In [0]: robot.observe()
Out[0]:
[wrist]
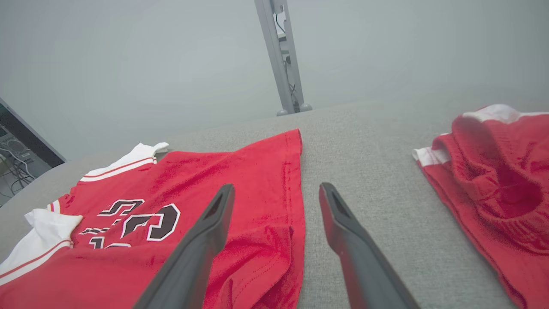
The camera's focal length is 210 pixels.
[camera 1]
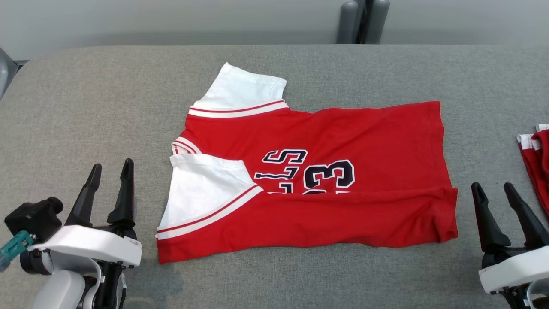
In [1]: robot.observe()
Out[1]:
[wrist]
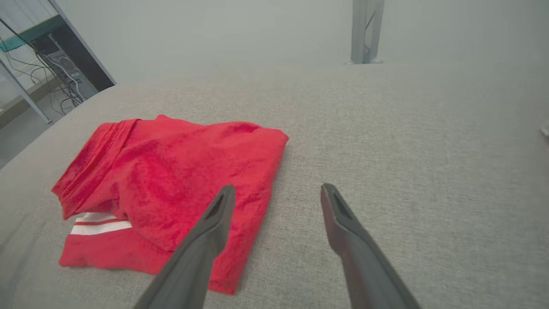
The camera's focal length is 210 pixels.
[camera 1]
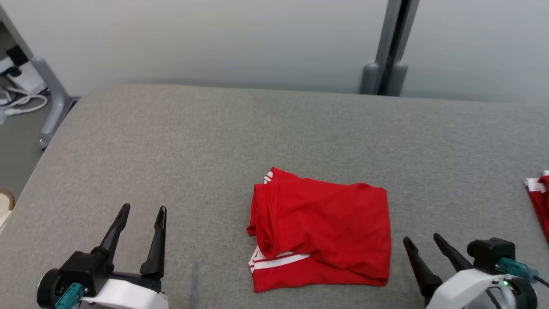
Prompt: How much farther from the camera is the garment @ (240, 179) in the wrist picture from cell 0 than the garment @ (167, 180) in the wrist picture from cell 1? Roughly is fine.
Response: 6 cm

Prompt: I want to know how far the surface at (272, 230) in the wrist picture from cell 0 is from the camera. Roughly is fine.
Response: 18 cm

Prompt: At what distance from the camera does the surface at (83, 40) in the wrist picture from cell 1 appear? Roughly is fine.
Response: 78 cm

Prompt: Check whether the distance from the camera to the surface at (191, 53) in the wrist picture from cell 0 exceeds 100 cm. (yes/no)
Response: no

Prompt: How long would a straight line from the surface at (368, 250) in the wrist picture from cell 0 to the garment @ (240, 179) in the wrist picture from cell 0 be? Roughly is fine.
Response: 19 cm

